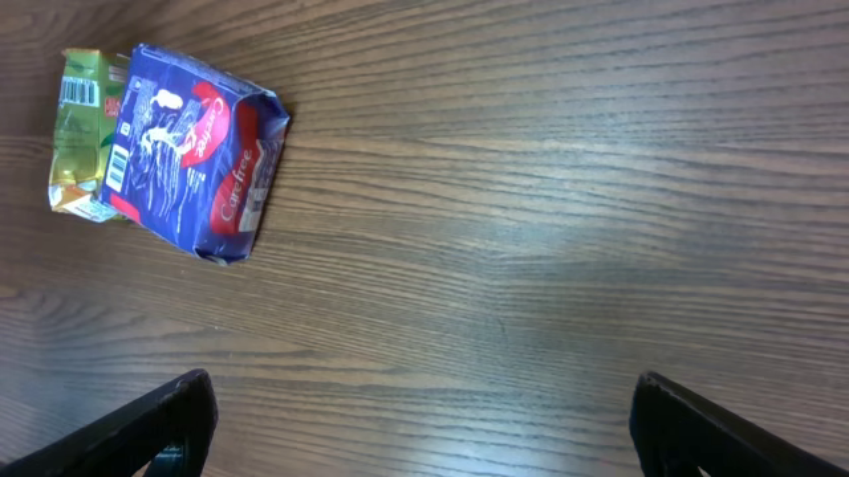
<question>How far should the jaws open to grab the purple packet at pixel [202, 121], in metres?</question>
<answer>0.120 m</answer>
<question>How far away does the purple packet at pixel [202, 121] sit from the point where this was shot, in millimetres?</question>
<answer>287 mm</answer>
